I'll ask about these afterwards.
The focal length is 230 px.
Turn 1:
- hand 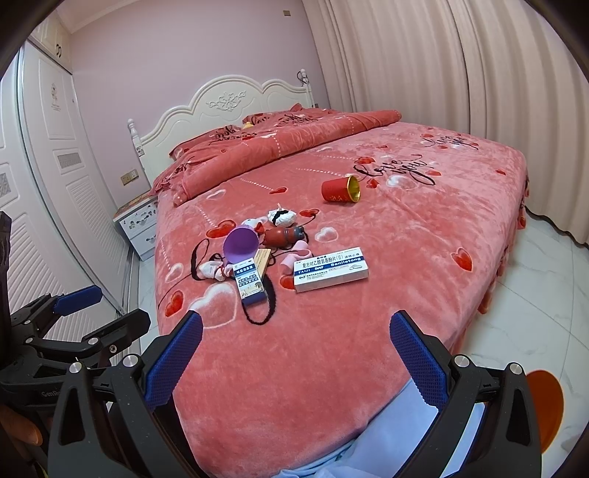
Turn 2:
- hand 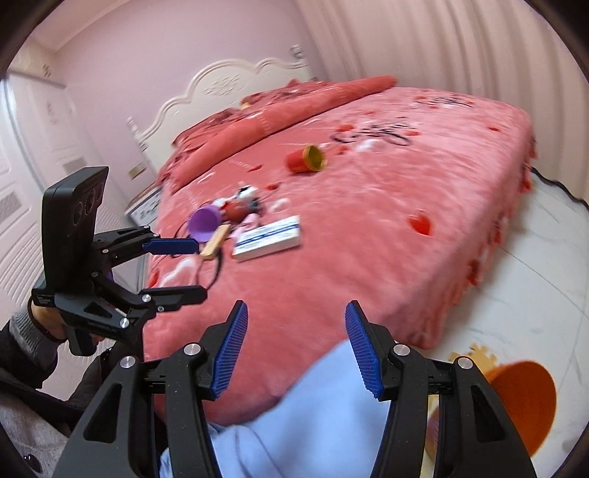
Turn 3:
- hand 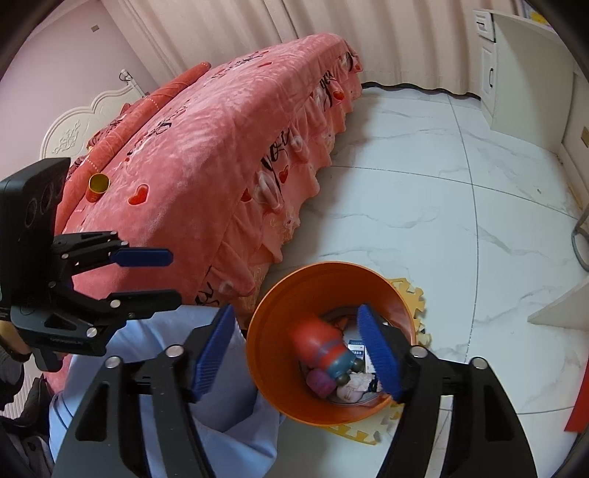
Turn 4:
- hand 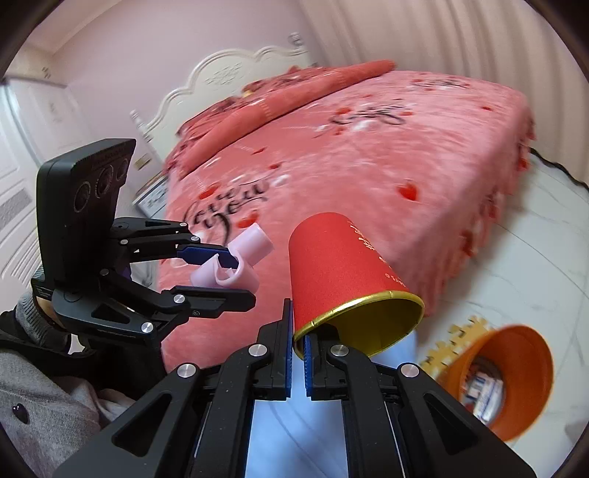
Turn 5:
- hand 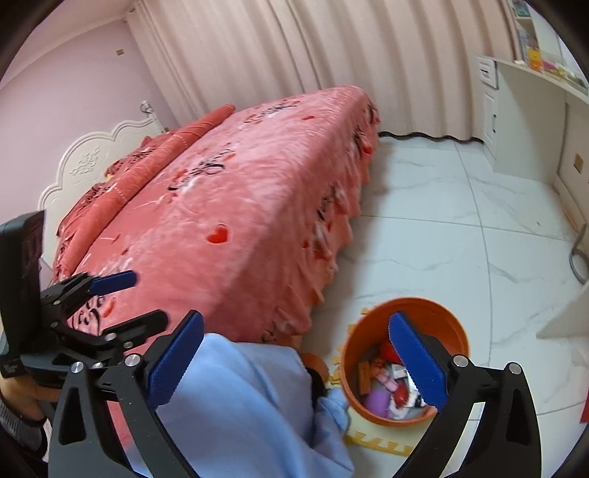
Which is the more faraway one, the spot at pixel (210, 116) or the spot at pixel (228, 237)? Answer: The spot at pixel (210, 116)
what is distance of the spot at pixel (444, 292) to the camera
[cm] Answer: 66.3 cm
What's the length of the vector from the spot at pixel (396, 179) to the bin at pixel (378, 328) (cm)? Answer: 98.9 cm
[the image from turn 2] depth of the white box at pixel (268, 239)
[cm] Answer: 35.0 cm
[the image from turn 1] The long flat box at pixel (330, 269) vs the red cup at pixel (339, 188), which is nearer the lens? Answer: The long flat box
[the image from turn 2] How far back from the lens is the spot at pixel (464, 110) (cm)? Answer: 59.3 cm
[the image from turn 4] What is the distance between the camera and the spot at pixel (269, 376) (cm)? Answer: 7.0 cm
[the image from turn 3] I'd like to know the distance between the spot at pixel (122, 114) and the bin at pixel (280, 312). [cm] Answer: 207.6 cm
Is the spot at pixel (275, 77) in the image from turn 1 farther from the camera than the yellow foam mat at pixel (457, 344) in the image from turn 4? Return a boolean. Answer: True
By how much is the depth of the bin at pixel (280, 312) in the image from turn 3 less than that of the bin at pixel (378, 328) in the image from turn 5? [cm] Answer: 9.7 cm
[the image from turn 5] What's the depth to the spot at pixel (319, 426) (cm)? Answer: 38.6 cm
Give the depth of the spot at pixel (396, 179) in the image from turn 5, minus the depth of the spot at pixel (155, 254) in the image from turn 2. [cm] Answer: 94.9 cm
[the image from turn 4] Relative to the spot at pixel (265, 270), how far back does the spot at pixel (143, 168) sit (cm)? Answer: 144.2 cm
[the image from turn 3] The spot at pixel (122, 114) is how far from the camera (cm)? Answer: 123.4 cm
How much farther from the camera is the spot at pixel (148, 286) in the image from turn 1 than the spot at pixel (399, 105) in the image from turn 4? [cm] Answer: 73.5 cm
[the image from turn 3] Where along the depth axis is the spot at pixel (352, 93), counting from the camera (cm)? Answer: 94.5 cm
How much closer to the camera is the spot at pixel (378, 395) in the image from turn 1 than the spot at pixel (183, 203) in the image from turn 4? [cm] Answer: 47.0 cm
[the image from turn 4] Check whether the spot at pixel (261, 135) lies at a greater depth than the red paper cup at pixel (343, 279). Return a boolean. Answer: True
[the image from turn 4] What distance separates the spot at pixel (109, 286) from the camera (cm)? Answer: 10.9 cm
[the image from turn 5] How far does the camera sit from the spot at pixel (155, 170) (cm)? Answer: 106.6 cm
